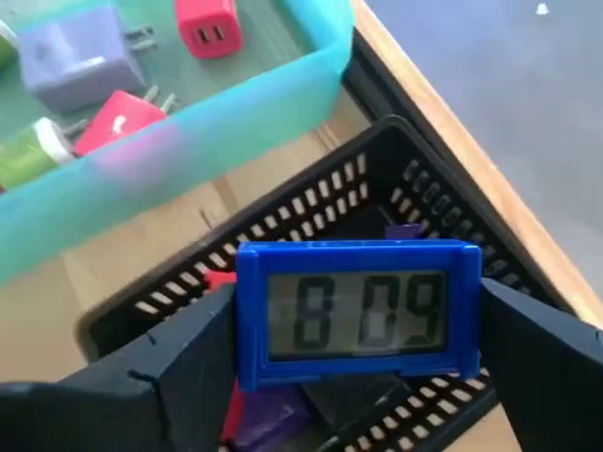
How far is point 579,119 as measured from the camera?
3.596 ft

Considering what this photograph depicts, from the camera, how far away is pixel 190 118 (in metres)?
0.173

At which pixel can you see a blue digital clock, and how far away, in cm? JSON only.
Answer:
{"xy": [356, 308], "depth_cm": 9.4}

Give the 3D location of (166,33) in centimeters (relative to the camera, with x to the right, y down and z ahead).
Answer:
(-8.6, -12.4, 26.5)

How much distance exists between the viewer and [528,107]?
1.119 metres

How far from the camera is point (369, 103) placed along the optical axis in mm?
218

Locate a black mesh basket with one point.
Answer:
[332,215]

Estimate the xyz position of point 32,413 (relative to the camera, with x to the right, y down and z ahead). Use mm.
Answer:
(-25, 17, 38)

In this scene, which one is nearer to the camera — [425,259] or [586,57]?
[425,259]

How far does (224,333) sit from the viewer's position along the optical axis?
86 mm

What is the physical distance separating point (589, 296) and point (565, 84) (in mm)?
1233

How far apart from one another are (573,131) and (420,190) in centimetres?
118.3

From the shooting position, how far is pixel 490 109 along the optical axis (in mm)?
1125

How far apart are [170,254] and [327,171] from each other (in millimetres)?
102

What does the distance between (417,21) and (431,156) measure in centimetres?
126.2

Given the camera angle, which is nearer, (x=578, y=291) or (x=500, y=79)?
(x=578, y=291)

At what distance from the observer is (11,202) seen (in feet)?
0.549

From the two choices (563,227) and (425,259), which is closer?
(425,259)

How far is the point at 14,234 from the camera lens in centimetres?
18.6
